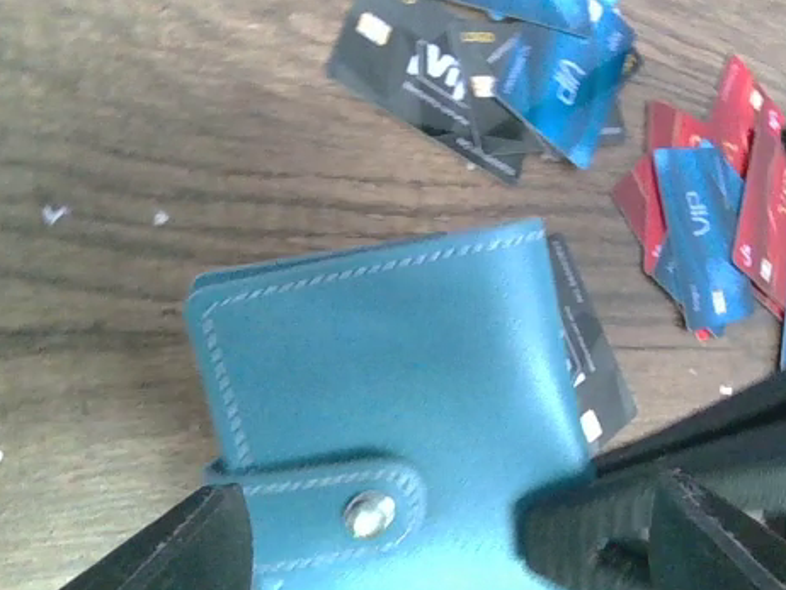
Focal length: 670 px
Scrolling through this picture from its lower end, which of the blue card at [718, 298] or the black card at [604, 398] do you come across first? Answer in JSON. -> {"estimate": "the black card"}
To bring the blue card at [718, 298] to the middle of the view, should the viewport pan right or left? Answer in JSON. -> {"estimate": "right"}
